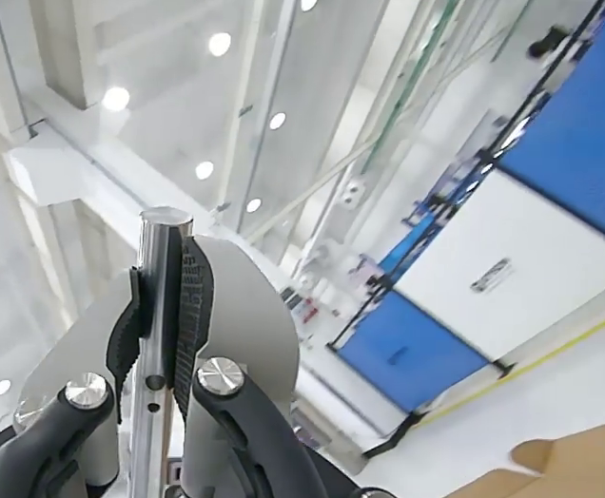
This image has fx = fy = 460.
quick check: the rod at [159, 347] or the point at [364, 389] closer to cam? rod at [159, 347]
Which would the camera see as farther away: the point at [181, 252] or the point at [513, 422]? point at [513, 422]
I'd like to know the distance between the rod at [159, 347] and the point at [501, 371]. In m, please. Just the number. 4.11
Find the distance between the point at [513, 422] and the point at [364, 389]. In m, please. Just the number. 1.52
